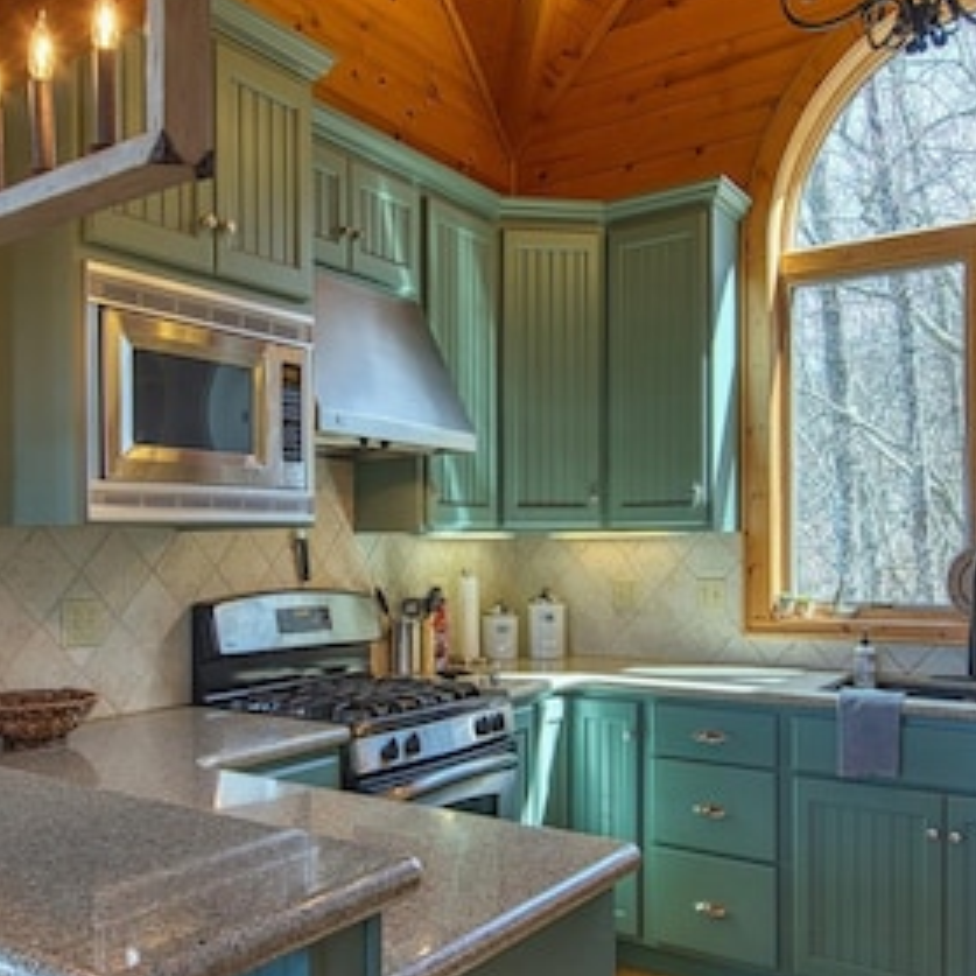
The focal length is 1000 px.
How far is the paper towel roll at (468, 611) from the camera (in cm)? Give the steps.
Edge pixels: (465, 571), (469, 663)
True size ≈ 35.7 cm
Apparent size = √((469 - 465)² + (663 - 571)²) = 92 px
Depth = focal length × true size / apparent size = 1000 × 35.7 / 92 = 388.0 cm
